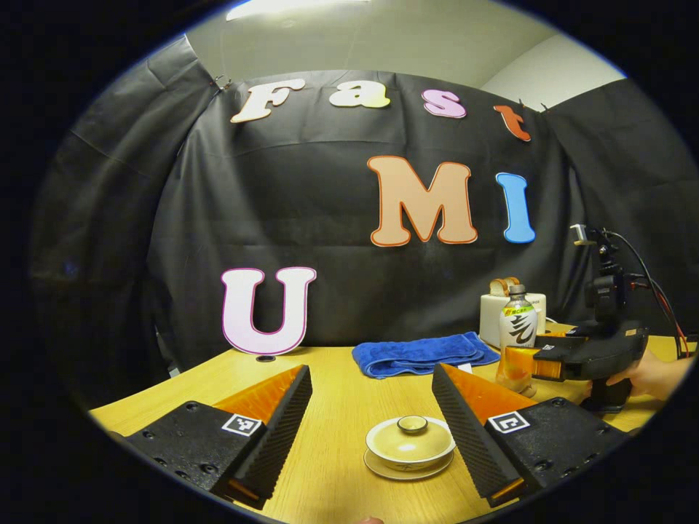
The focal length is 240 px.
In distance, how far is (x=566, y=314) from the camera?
67.6 centimetres

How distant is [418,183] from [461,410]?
2.376 ft

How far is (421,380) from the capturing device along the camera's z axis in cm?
41.8

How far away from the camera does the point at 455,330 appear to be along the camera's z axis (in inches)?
28.16

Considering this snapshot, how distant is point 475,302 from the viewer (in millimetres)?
713

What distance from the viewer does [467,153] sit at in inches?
28.44

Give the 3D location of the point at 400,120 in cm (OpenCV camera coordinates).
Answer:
(17.8, -61.8, 72.7)

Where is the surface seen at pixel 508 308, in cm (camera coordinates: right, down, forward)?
(25.1, 8.5, 30.3)

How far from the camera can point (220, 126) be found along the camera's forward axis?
72.3cm

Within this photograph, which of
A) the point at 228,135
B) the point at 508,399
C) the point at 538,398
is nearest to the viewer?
the point at 508,399

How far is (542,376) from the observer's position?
0.185 m

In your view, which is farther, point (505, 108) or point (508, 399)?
point (505, 108)

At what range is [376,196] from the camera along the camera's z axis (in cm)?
69.7

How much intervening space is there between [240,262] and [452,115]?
42.00 inches

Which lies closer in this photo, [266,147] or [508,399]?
[508,399]

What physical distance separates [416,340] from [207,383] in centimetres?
55.1

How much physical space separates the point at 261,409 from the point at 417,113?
104.5cm

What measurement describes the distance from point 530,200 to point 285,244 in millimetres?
974

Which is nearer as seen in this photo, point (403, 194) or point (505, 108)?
point (403, 194)

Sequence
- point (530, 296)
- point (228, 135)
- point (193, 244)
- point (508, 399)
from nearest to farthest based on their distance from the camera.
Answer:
1. point (508, 399)
2. point (530, 296)
3. point (193, 244)
4. point (228, 135)

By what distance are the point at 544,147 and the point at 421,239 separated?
3.142 feet

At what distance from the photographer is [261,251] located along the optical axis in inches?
28.87

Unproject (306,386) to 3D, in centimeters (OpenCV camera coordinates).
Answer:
(-3.1, 9.4, 13.5)
